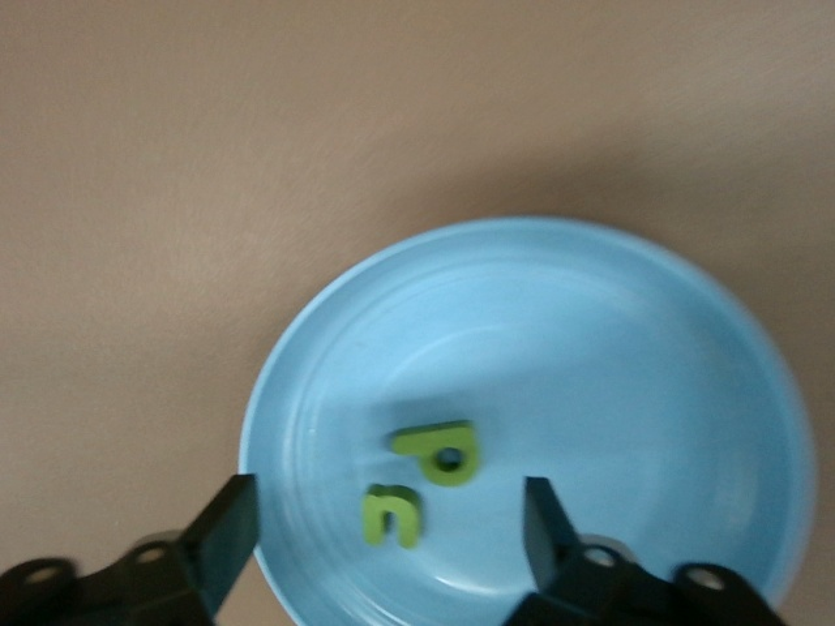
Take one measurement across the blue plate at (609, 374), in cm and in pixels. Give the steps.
True size ≈ 19.1 cm
Opposite edges: (242, 442), (797, 397)
Size in the image = sqrt((797 - 242)^2 + (442 - 397)^2) = 557 px
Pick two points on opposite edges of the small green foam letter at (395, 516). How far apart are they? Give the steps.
True size ≈ 2.3 cm
Opposite edges: (363, 516), (420, 516)
Size in the image = 420 - 363 = 57 px
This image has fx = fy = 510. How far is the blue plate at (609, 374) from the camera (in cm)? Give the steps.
Depth = focal length * true size / size in the image = 510 * 19.1 / 557 = 17.5 cm
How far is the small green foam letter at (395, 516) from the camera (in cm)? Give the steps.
Depth = focal length * true size / size in the image = 510 * 2.3 / 57 = 20.6 cm
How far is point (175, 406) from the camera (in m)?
0.215
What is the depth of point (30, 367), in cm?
21.7
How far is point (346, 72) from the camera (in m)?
0.182
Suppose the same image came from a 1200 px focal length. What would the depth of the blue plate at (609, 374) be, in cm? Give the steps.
Depth = focal length * true size / size in the image = 1200 * 19.1 / 557 = 41.1 cm
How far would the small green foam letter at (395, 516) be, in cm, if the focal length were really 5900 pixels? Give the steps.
Depth = focal length * true size / size in the image = 5900 * 2.3 / 57 = 238.1 cm
